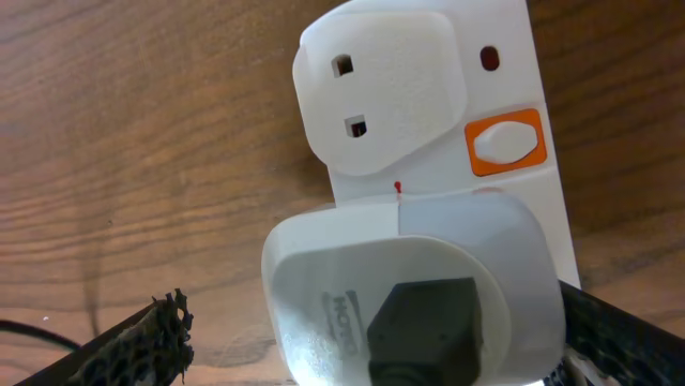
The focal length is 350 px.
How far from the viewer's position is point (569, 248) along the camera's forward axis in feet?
0.326

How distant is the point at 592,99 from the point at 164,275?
193 mm

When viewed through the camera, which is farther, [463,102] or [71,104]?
[71,104]

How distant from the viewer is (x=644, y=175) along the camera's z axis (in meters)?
0.109

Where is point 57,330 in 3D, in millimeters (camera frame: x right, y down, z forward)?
(-164, 81, 200)

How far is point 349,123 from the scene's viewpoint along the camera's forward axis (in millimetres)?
108

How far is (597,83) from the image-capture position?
0.109 m

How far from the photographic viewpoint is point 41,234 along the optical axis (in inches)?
7.65

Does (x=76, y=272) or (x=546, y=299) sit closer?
(x=546, y=299)

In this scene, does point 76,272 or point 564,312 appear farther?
point 76,272

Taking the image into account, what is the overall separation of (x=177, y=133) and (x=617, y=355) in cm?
16.8

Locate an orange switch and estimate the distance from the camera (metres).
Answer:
[505,144], 0.097 metres

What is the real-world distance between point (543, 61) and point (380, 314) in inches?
4.01

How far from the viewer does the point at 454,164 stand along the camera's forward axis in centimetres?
10.0

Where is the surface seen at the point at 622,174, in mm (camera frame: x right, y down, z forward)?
(91, -5, 110)

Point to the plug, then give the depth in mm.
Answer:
(407, 290), 70 mm

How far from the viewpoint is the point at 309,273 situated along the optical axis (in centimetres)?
8.3

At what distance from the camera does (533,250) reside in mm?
71

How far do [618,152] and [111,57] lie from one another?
0.213 m
